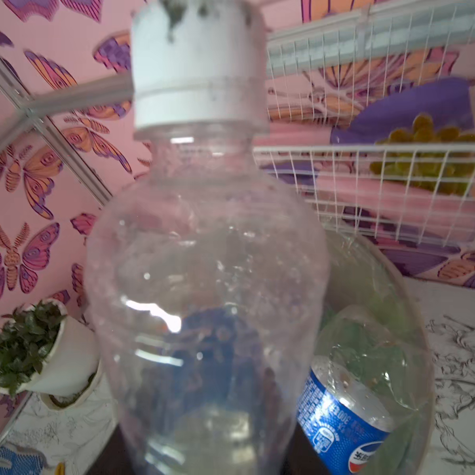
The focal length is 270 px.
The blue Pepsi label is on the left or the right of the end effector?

Right.

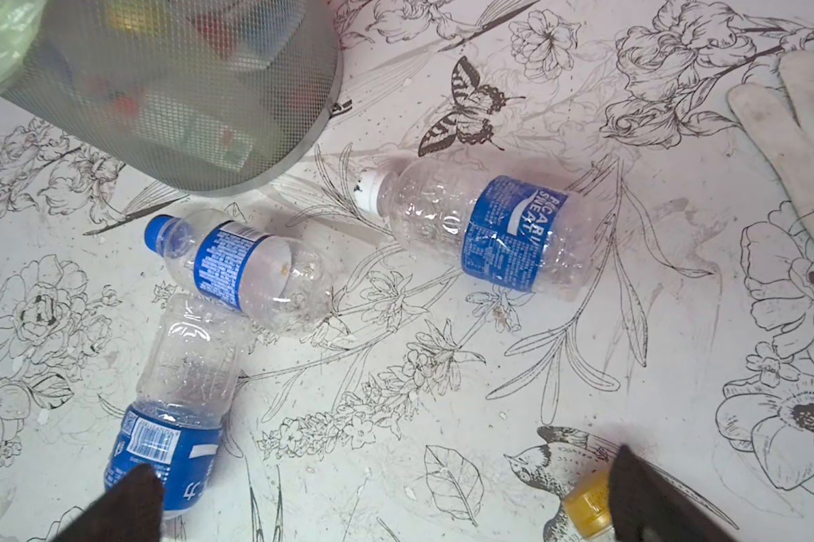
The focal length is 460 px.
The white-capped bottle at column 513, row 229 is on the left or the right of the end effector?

Right.

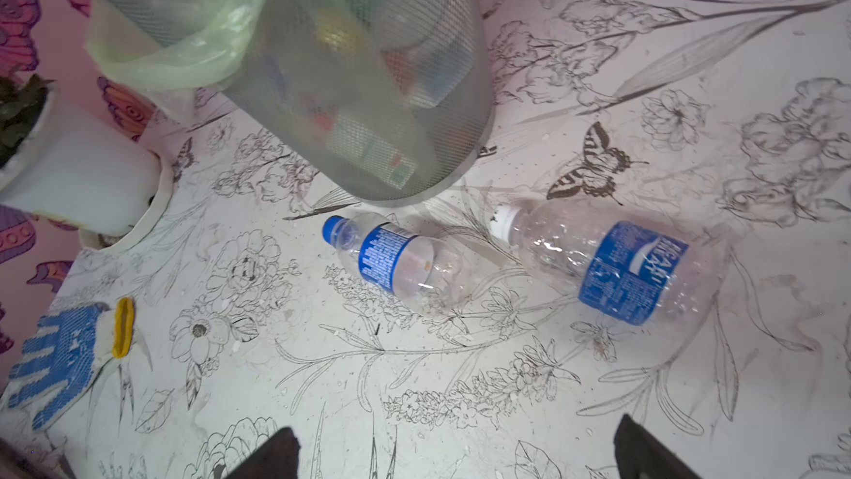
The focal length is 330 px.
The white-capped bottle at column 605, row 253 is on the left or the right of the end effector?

Right.

